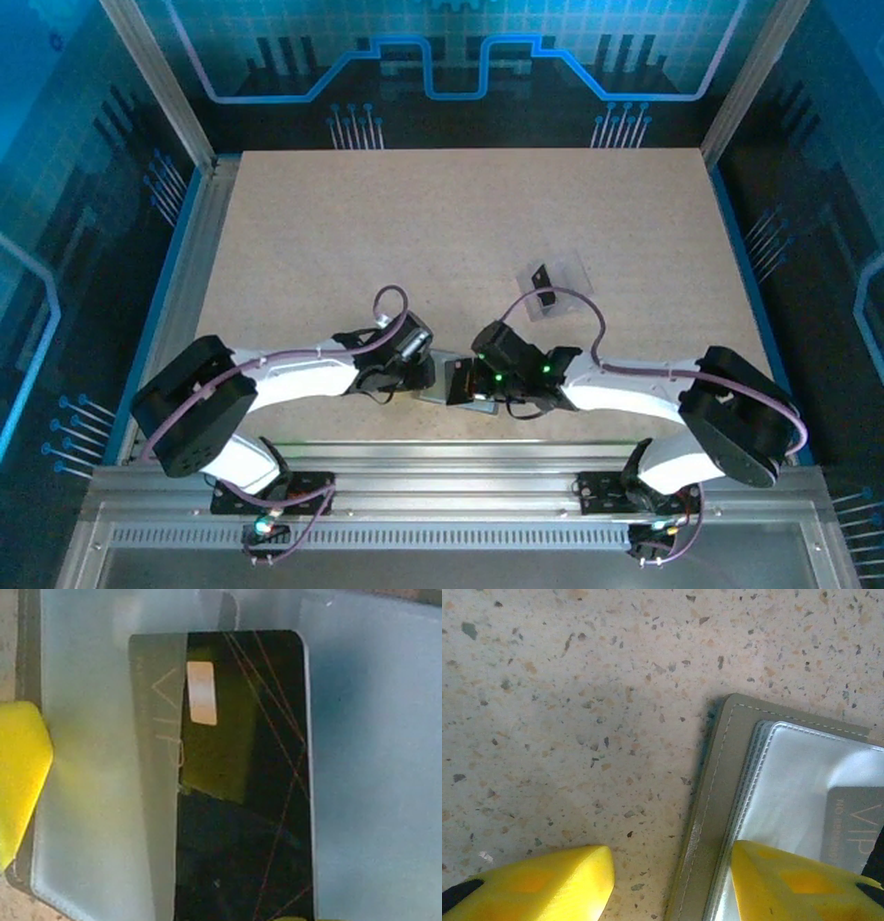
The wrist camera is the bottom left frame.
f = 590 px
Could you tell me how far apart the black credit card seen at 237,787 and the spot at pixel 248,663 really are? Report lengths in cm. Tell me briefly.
~2.3 cm
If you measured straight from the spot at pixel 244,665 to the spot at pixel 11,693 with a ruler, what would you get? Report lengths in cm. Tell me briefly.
About 8.7 cm, straight-line.
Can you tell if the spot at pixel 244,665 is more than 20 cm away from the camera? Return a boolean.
False
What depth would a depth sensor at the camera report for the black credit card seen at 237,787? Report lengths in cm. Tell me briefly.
11.2 cm or so.
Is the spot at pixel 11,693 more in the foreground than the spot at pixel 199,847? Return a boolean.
False
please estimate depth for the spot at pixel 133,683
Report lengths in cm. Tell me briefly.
14.0 cm or so.
